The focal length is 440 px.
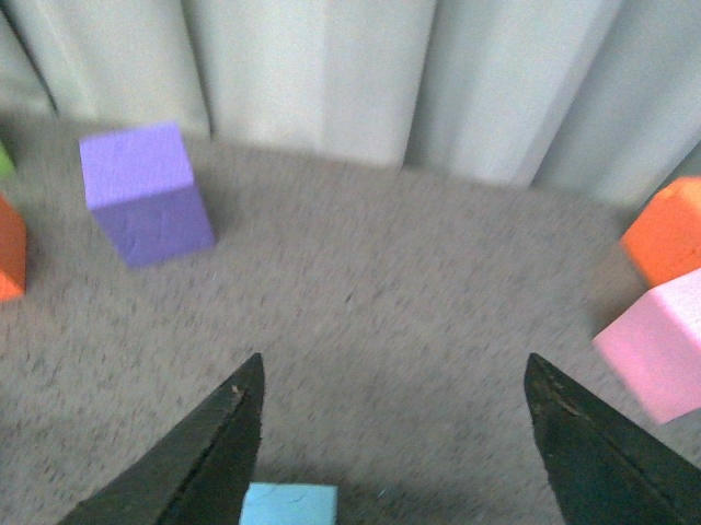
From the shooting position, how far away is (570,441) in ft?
0.269

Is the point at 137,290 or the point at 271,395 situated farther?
the point at 137,290

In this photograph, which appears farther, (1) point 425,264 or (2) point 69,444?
(1) point 425,264

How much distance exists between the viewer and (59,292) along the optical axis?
0.925 feet

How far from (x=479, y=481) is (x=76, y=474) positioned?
0.210 meters

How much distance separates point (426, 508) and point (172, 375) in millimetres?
159

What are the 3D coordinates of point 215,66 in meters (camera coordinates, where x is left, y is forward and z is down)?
(0.104, 0.330, -0.154)

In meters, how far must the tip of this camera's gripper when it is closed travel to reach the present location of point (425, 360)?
0.176

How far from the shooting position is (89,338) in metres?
0.265

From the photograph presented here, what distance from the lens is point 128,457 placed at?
0.228 meters

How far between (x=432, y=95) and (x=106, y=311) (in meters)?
0.286

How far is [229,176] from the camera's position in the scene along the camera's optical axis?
1.152ft

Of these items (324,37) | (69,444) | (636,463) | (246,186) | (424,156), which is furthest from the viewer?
(424,156)

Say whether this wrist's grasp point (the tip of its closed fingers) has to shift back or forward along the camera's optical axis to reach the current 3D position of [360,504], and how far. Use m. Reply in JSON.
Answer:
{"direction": "forward", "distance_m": 0.120}

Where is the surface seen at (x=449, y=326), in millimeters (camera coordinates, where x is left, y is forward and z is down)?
(-64, 283, 38)

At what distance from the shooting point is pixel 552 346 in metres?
0.278

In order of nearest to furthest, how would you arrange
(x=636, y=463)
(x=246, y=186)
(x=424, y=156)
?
1. (x=636, y=463)
2. (x=246, y=186)
3. (x=424, y=156)

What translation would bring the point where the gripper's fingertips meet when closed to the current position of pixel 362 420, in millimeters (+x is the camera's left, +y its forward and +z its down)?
(2, 145, 64)

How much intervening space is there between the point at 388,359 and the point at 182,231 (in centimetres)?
15.7

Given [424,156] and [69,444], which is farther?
[424,156]

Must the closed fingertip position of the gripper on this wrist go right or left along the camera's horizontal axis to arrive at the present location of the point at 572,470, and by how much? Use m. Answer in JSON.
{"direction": "right", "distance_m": 0.034}

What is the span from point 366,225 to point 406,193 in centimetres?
4.9

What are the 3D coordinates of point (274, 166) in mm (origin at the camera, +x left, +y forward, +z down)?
(63, 361, -84)

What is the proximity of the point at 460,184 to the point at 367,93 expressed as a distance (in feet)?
0.354

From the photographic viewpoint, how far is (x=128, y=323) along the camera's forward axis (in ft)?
0.893

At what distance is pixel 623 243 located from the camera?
326 mm

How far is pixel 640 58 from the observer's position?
1.016 ft
